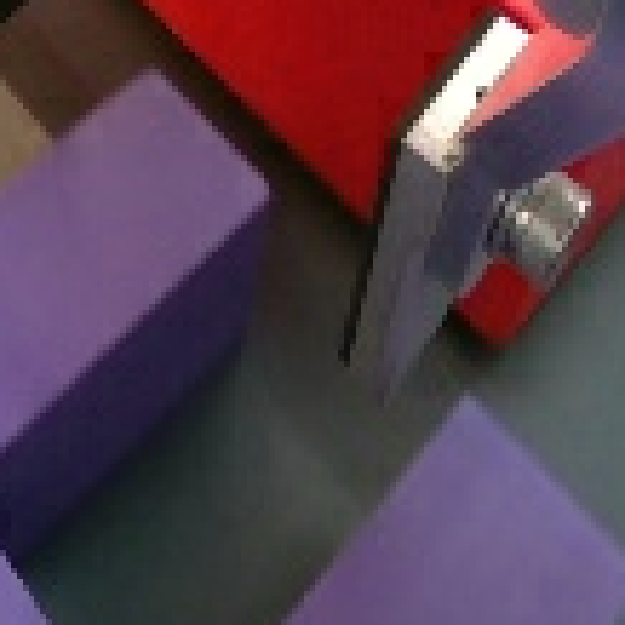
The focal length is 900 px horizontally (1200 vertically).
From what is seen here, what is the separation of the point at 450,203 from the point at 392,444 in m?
0.068

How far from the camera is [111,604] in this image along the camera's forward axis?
0.475 feet

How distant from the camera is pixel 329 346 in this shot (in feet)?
0.585

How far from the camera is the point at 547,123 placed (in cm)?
10.3

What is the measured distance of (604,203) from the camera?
7.25 inches

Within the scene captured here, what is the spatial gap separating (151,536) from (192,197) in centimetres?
4.4

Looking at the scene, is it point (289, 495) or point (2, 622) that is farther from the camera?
point (289, 495)

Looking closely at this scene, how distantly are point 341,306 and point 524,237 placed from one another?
0.068m

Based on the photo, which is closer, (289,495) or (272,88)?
(289,495)

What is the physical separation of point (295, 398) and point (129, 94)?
0.172ft

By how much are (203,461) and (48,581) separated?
32 millimetres

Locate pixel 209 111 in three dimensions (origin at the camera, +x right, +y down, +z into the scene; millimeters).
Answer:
(-23, -34, 201)

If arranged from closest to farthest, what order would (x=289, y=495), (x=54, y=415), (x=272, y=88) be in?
(x=54, y=415), (x=289, y=495), (x=272, y=88)

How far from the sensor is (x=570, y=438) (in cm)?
18.1

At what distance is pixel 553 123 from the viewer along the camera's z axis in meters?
0.103

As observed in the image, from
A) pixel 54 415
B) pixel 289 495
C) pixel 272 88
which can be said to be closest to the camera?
pixel 54 415

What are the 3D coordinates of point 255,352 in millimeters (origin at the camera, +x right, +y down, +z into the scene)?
(-11, 6, 174)

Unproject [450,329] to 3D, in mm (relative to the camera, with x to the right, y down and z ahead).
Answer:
(26, 3, 186)

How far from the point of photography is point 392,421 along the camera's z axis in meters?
0.174

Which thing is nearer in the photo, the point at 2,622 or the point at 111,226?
the point at 2,622

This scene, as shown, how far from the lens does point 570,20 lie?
0.329ft

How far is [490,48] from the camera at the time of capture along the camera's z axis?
0.369 ft

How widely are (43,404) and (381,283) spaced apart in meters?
0.049
